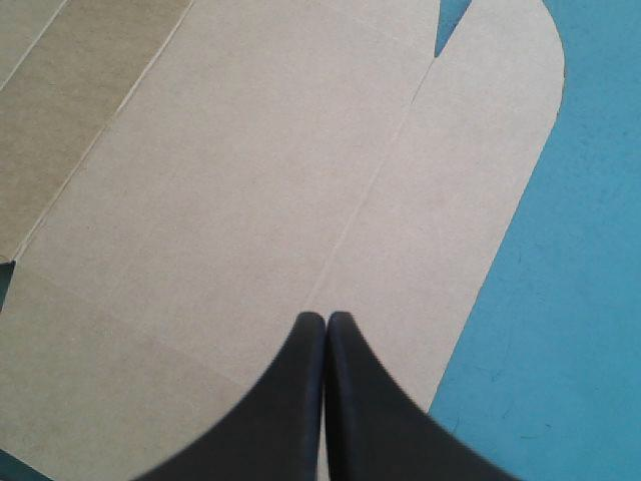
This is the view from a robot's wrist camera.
Query: Of the two, point column 532, row 428 and point column 253, row 122, which is closest to the camera?
Result: Point column 532, row 428.
Query: depth of point column 279, row 302
Result: Around 33.2 centimeters.
Query: Point column 561, row 407 vs point column 441, row 118: is the first one nearer the camera? Answer yes or no.
Result: Yes.
Query: What's the z-distance of point column 427, row 236 from the camera?
Result: Around 34.5 centimeters.
Query: camera to point column 89, row 372 distance pls
Result: Around 31.8 centimeters.
Query: What distance is there between point column 441, row 118 and point column 427, row 236?
Result: Around 9.1 centimeters.
